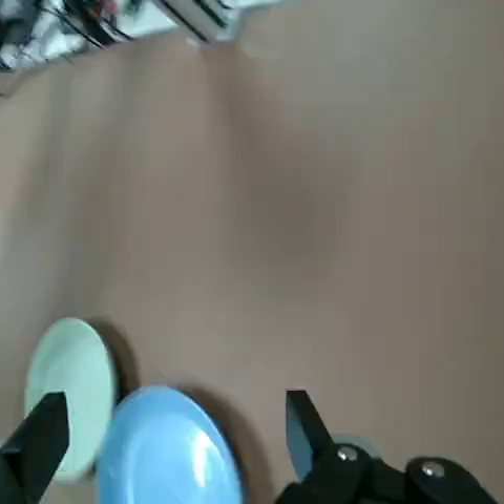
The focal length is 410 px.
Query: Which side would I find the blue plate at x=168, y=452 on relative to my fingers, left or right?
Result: left
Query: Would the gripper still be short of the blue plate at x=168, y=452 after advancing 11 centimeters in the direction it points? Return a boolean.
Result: true
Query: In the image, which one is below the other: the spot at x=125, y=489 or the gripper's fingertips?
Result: the spot at x=125, y=489
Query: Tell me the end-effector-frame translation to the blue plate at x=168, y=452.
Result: left by 2.8 centimeters, down by 18.6 centimeters, forward by 25.4 centimeters
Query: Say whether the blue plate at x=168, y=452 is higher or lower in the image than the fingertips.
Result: lower
